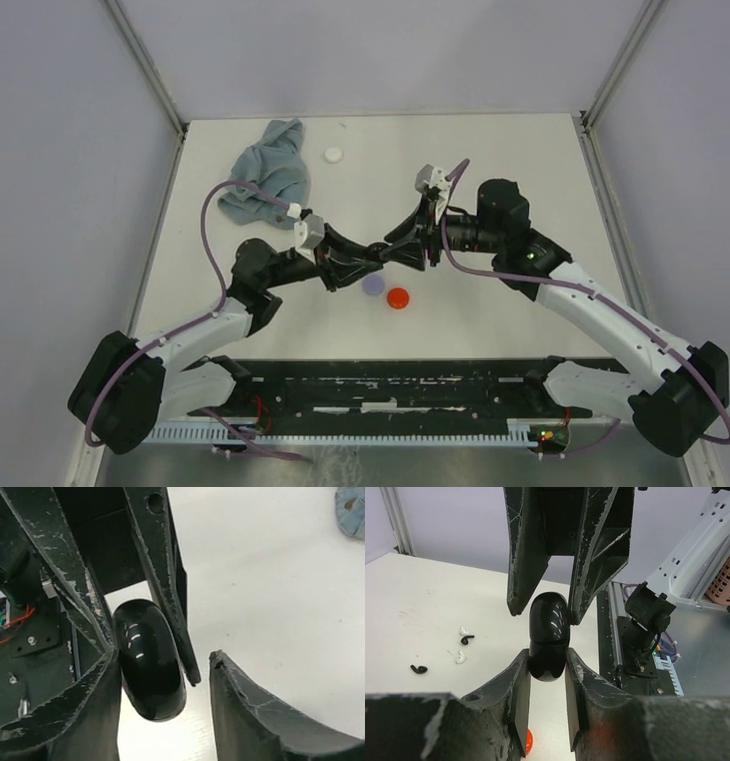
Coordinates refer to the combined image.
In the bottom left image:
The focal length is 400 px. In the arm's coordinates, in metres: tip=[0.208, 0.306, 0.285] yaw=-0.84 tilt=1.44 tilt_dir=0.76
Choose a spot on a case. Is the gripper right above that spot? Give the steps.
Case: at (150, 664)
Where the gripper would land: (166, 659)
Offset right in the image: about -0.006 m
Offset up in the image: about -0.002 m
Image right, in the arm's axes = (cos(yaw), sin(yaw)) = (cos(-0.84), sin(-0.84)) = (0.667, -0.745)
Image up, in the arm's axes = (-sin(yaw), cos(yaw)) = (0.745, 0.667)
Move = offset right * image right + offset up * image up = -0.006 * (0.667, -0.745) + (-0.002) * (0.745, 0.667) = (-0.005, 0.003) m
Target = tip + move = (0.208, 0.306) + (-0.005, 0.003) = (0.203, 0.309) m
Distance to move = sqrt((-0.005)^2 + 0.003^2) = 0.006 m
Lined up (within 0.02 m)? 0.006 < 0.02, so yes
